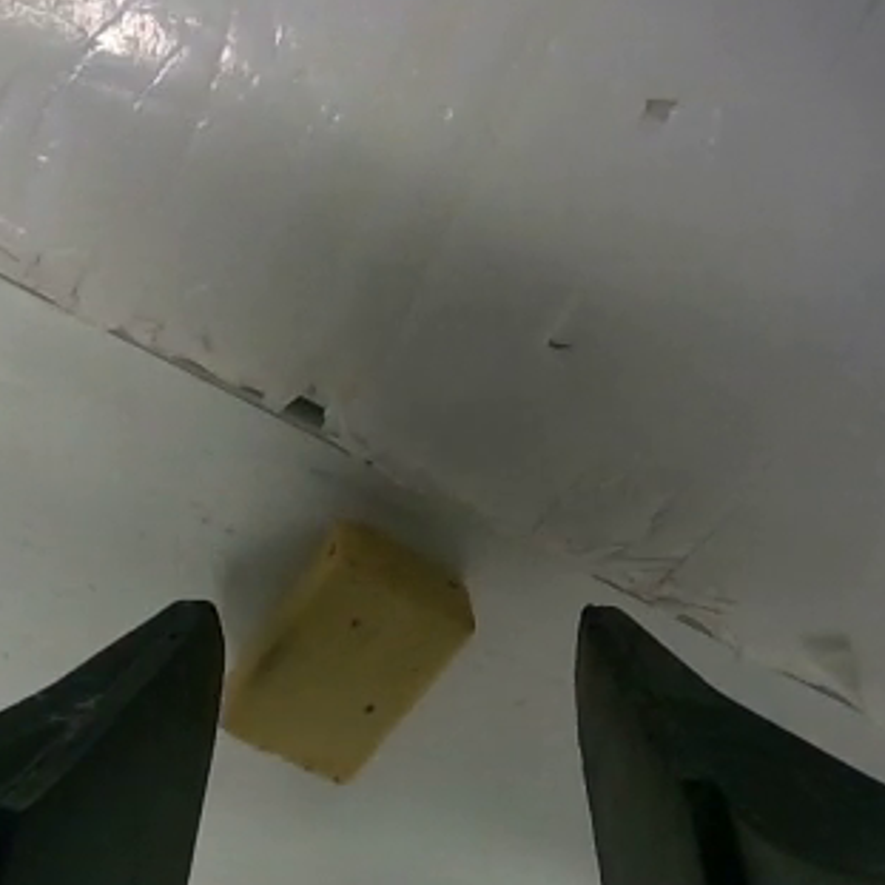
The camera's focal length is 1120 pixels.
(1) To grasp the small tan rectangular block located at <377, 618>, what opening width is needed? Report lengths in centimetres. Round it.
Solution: 2 centimetres
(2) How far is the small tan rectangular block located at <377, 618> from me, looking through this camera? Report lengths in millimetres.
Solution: 147 millimetres
